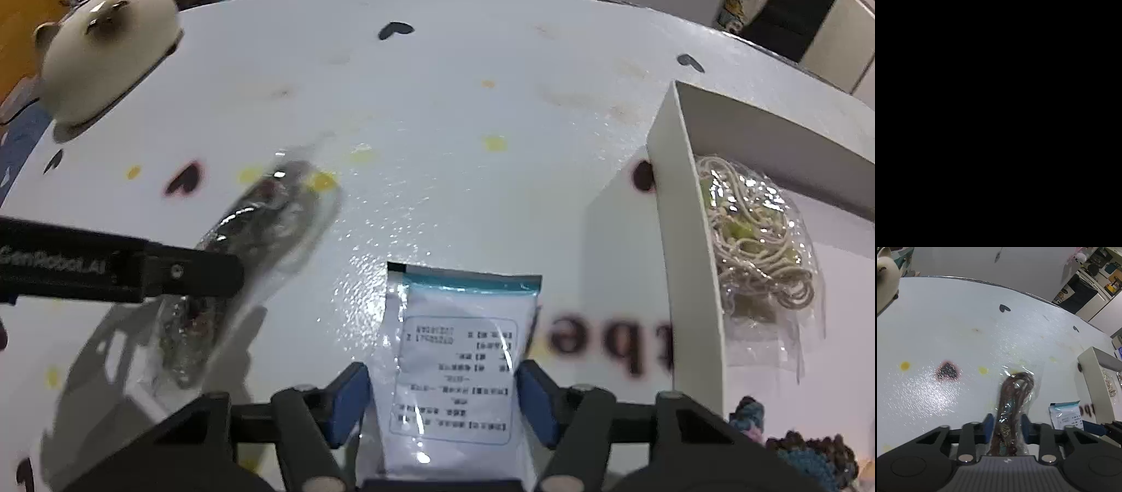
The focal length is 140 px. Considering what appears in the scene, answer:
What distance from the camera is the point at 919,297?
0.756 ft

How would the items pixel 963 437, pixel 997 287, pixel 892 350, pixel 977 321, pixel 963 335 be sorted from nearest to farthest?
pixel 963 437, pixel 892 350, pixel 963 335, pixel 977 321, pixel 997 287

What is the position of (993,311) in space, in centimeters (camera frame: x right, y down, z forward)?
(-1.3, -12.2, 27.8)

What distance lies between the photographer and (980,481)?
41mm

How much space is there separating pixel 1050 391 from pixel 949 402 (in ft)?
0.54

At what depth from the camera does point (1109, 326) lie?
4.695 feet

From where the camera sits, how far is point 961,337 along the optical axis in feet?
0.71

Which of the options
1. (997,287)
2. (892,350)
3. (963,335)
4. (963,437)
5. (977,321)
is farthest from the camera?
(997,287)

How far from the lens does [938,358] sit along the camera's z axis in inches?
7.23

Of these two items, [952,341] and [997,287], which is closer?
[952,341]

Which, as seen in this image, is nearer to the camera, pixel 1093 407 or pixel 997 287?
pixel 1093 407

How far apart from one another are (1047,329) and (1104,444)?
12.13 inches

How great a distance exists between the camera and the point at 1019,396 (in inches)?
6.50

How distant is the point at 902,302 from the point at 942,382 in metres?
0.20

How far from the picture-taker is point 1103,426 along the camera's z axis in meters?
0.16

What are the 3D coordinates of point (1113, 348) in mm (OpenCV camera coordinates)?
(570, -125, 530)

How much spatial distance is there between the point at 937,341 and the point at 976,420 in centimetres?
12.9

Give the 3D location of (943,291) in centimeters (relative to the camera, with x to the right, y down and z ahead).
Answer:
(-12.6, -17.6, 26.1)

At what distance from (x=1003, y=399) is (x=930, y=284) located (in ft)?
1.02

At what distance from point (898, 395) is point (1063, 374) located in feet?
0.93

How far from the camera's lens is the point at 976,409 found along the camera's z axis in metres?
0.17

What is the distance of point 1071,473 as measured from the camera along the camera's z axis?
41 mm

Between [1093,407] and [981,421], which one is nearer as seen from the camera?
[981,421]
